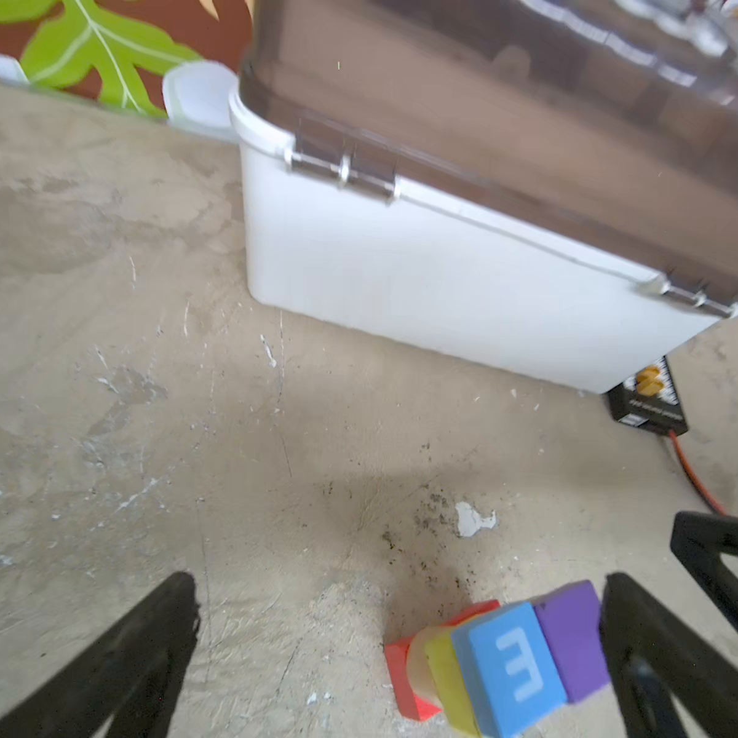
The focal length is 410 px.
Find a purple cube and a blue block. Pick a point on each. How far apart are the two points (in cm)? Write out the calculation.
Purple cube: pixel (567, 611), depth ≈ 15.4 cm
Blue block: pixel (502, 652), depth ≈ 14.0 cm
Gap across the image ≈ 2.9 cm
Depth gap = 15.4 − 14.0 = 1.4 cm
Total distance = √(gap across the image² + depth gap²) = √(2.9² + 1.4²) = 3.2 cm
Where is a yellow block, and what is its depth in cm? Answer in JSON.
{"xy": [440, 649], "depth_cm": 16.2}
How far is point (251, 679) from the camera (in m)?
0.198
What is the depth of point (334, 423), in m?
0.277
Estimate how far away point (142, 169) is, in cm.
33.3
